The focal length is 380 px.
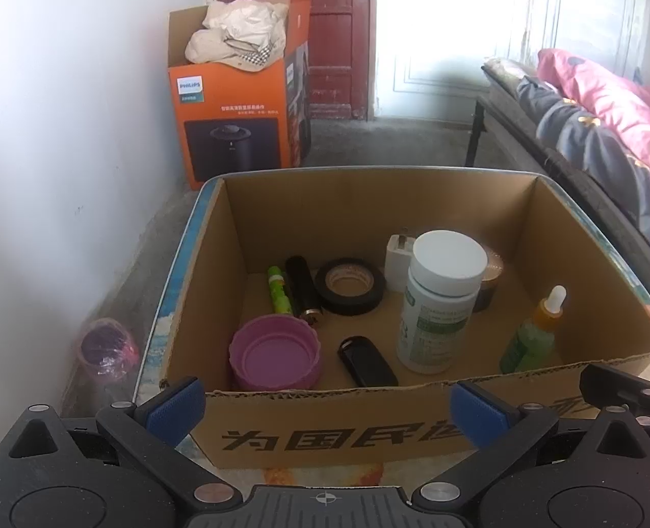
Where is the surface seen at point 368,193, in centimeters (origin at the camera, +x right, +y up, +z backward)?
(3.8, 6.2, -32.8)

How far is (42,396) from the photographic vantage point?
649 millimetres

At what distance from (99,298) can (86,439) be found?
1.017 m

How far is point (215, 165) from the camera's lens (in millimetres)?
1336

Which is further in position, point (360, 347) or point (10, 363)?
point (10, 363)

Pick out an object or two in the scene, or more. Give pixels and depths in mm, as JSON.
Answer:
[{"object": "pink lid", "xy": [275, 352], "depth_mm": 297}, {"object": "black tape roll", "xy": [351, 286], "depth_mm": 354}, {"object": "white charger", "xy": [397, 262], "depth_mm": 335}, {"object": "black cylinder", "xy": [302, 288], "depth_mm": 341}, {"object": "white-capped bottle", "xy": [441, 308], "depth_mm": 241}, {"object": "green dropper bottle", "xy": [533, 337], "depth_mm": 245}]

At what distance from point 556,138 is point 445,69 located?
1271 mm

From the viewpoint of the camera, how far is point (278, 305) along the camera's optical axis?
33.1 cm

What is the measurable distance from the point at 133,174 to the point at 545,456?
4.136 feet

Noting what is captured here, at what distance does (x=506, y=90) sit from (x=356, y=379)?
1.049 meters

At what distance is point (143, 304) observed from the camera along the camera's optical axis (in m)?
0.960

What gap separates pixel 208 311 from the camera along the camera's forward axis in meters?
0.244

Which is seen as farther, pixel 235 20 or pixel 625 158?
pixel 235 20

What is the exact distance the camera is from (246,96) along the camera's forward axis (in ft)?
3.732

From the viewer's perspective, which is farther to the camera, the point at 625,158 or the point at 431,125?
the point at 431,125

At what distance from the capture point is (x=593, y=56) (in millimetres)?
1483

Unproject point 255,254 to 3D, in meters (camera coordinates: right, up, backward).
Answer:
(-0.066, 0.009, -0.362)

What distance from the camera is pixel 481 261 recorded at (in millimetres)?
236
